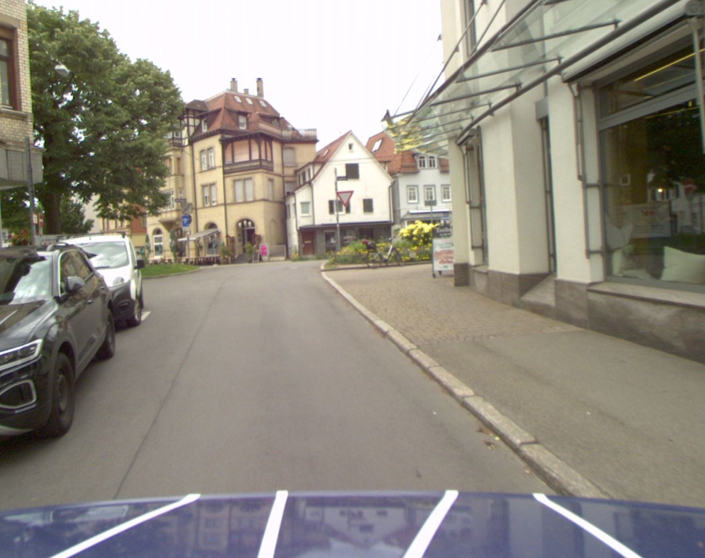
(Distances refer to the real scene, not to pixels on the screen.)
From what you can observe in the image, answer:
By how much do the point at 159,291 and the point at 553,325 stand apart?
12.2 m

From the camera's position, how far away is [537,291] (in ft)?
27.1

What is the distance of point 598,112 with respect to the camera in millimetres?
6248

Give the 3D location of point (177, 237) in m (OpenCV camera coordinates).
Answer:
(-17.73, -4.15, 47.96)

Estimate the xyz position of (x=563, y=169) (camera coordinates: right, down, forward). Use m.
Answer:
(2.63, -1.41, 6.77)

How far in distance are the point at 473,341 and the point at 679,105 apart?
3.36m

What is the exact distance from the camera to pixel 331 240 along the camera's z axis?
44254 mm

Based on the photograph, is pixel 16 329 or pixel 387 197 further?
pixel 387 197

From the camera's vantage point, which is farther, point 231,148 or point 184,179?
point 184,179

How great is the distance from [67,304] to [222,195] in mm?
40301

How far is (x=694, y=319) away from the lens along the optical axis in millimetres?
5080

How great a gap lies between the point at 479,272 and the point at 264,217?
3290 centimetres

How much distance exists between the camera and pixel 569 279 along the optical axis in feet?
22.6

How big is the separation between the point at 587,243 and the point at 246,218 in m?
38.0

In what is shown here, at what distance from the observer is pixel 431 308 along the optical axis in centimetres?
967

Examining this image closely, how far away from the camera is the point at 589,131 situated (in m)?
6.36

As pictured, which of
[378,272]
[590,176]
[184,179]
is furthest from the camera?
[184,179]

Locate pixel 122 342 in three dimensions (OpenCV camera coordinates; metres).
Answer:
(-3.82, 1.06, 7.90)

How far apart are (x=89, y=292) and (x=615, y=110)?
669 cm

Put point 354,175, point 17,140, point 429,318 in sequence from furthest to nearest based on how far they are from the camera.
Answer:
point 354,175 → point 17,140 → point 429,318

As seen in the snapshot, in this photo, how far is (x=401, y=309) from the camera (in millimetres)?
9767

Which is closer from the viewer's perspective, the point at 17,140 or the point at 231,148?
the point at 17,140

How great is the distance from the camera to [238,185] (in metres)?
42.3
